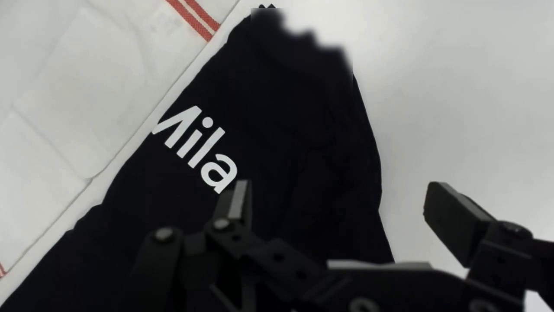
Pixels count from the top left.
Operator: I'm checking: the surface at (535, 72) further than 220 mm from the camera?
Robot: yes
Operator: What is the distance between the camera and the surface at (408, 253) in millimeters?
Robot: 373
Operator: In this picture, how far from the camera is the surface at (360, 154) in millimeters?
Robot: 353
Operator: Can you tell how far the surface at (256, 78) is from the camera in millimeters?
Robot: 357
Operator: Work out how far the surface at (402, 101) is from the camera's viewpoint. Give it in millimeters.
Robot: 337
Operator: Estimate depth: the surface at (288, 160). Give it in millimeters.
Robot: 369
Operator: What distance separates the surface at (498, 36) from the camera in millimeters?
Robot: 305
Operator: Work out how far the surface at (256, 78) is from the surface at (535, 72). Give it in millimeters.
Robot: 277
